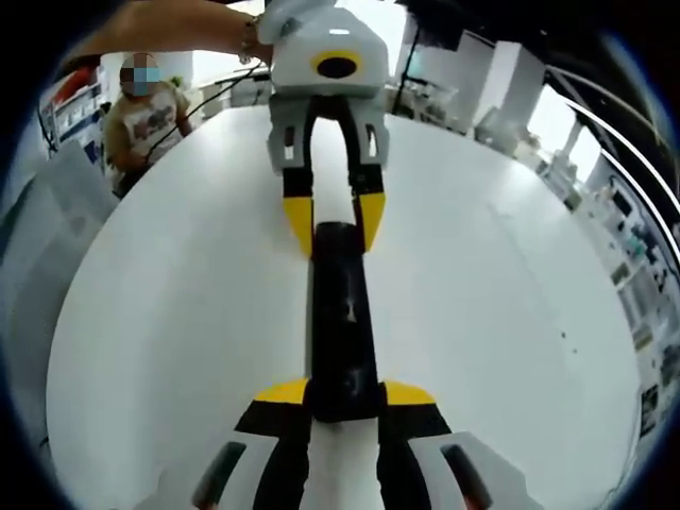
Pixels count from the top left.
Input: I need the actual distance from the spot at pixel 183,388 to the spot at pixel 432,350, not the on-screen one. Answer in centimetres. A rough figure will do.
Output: ~17 cm
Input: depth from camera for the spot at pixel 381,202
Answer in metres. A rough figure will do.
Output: ~0.16 m
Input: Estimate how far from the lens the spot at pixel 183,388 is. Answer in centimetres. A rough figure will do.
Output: ~10 cm
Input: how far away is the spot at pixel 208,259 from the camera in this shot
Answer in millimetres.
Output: ~166 mm
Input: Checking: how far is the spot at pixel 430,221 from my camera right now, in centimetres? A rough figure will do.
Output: ~23 cm
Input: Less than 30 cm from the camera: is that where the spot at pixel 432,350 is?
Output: yes
